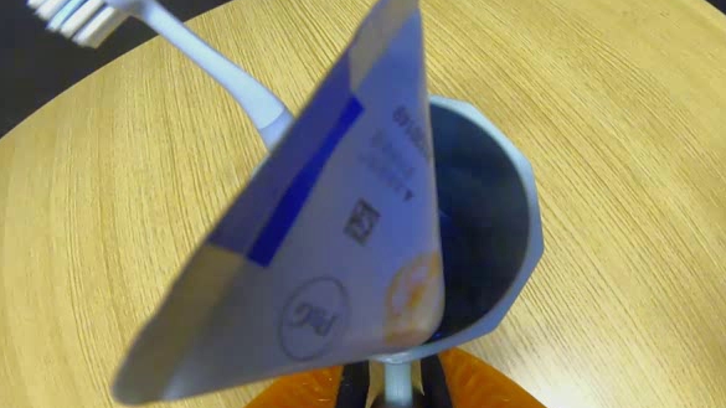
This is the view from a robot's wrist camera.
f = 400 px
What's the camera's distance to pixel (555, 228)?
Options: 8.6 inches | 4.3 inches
8.6 inches
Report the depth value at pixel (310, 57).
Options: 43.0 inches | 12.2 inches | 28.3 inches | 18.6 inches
12.2 inches
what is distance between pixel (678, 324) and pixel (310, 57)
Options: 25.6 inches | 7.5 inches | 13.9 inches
13.9 inches
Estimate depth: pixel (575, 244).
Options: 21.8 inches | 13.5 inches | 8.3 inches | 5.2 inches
8.3 inches
